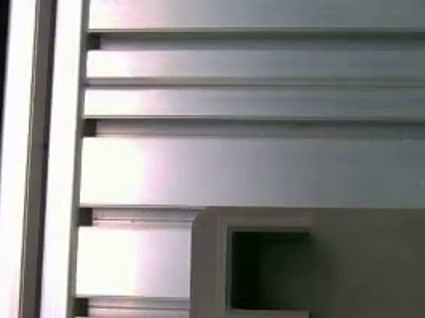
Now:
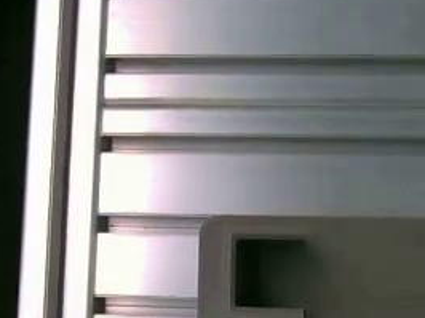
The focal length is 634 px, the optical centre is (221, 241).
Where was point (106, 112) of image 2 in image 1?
[89, 93]
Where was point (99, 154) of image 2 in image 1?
[81, 139]
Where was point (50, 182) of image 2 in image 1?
[26, 171]
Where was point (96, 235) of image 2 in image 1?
[77, 229]
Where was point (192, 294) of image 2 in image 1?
[183, 295]
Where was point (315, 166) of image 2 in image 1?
[321, 152]
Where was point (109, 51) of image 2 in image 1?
[92, 26]
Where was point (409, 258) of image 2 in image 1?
out of view
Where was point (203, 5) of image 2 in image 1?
out of view
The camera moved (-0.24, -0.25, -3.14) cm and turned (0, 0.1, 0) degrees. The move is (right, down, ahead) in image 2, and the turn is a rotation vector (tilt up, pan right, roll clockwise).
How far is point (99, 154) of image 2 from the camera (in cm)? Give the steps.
Match in image 1: (81, 139)
Lens distortion: small
With the camera's turn undone = (81, 139) rotated by (0, -0.1, 0) degrees = (80, 139)
Disparity in x = 80 - 99 = -19 px
Pixels from centre = 80 - 221 = -141 px
Depth = (focal length * move right - pixels from centre * move ahead) / disparity = (634 * (-0.24) - (-141) * (-3.14)) / (-19) = (-152.16 - 442.74) / (-19) = -594.9 / (-19) = 31.3 cm
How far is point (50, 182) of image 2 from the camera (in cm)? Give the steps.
Match in image 1: (26, 171)
Lens distortion: small
With the camera's turn undone = (26, 171) rotated by (0, -0.1, 0) degrees = (25, 171)
Disparity in x = 25 - 50 = -25 px
Pixels from centre = 25 - 221 = -196 px
Depth = (focal length * move right - pixels from centre * move ahead) / disparity = (634 * (-0.24) - (-196) * (-3.14)) / (-25) = (-152.16 - 615.44) / (-25) = -767.6 / (-25) = 30.7 cm
